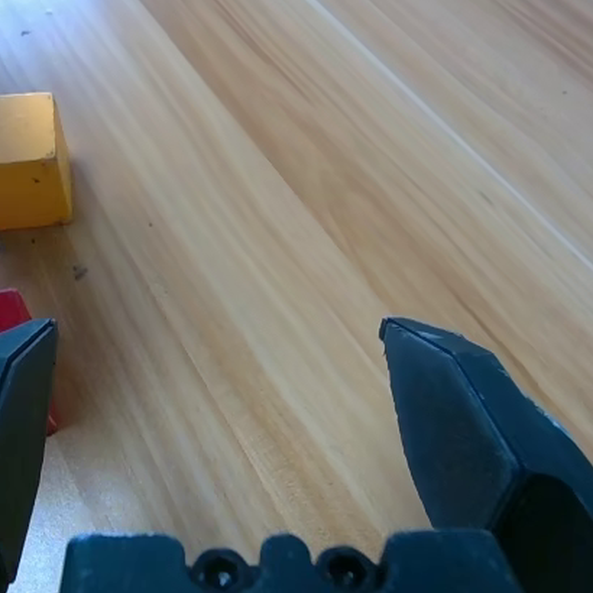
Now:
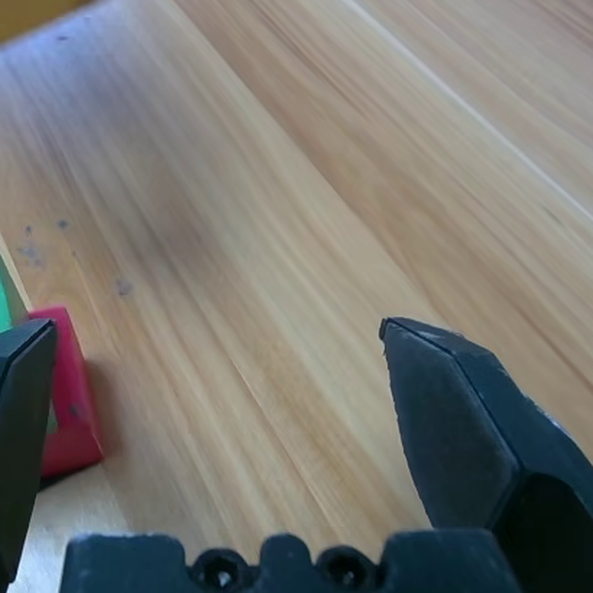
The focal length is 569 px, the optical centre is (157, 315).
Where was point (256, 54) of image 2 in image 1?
[213, 45]
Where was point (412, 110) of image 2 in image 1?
[360, 99]
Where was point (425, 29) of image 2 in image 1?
[376, 20]
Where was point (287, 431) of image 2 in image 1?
[227, 403]
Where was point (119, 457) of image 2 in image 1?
[71, 429]
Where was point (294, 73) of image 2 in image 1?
[248, 64]
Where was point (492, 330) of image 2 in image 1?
[423, 307]
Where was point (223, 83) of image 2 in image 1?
[180, 74]
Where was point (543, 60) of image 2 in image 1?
[486, 49]
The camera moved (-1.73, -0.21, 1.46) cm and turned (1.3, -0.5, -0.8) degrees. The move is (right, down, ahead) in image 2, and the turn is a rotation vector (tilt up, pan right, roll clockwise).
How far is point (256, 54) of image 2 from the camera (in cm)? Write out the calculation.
Same point in image 1: (213, 45)
Lens distortion: small
Corrected for the turn = (213, 45) rotated by (-1.3, 0.5, 0.8) degrees = (221, 61)
Disparity in x = 221 - 256 = -35 px
Pixels from centre = 221 - 157 = 64 px
Depth = (focal length * move right - pixels from centre * move ahead) / disparity = (569 * (-1.73) - 64 * 1.46) / (-35) = (-984.37 - 93.44) / (-35) = -1077.81 / (-35) = 30.8 cm
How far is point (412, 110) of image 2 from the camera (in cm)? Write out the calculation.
Same point in image 1: (360, 99)
Lens distortion: small
Corrected for the turn = (360, 99) rotated by (-1.3, 0.5, 0.8) degrees = (367, 116)
Disparity in x = 367 - 412 = -45 px
Pixels from centre = 367 - 157 = 210 px
Depth = (focal length * move right - pixels from centre * move ahead) / disparity = (569 * (-1.73) - 210 * 1.46) / (-45) = (-984.37 - 306.6) / (-45) = -1290.97 / (-45) = 28.7 cm
